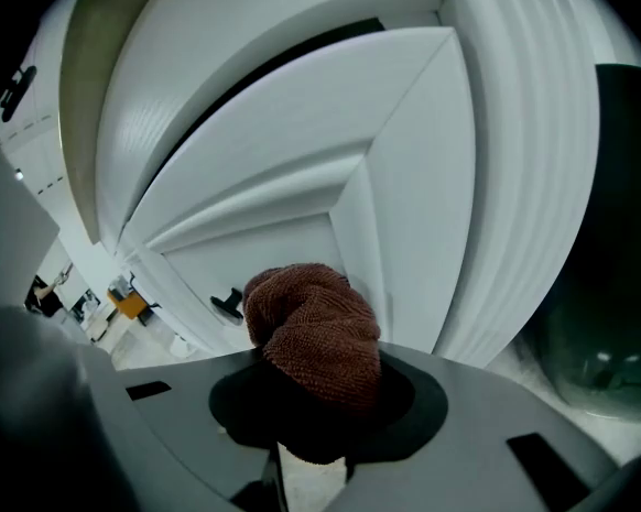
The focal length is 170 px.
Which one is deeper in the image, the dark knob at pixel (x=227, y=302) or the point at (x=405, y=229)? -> The dark knob at pixel (x=227, y=302)
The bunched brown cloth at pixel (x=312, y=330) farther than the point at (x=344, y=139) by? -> 2.7 centimeters
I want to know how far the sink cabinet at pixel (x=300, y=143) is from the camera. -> 4.4 centimeters
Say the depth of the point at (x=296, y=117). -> 3.9 centimeters
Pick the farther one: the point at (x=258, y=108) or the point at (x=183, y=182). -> The point at (x=183, y=182)
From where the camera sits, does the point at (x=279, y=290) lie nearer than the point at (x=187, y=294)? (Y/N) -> Y
